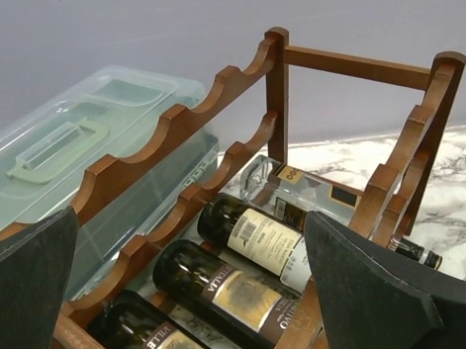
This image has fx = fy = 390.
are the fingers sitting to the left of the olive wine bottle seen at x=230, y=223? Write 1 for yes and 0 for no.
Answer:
1
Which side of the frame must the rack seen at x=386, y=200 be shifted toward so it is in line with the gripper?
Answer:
Left.
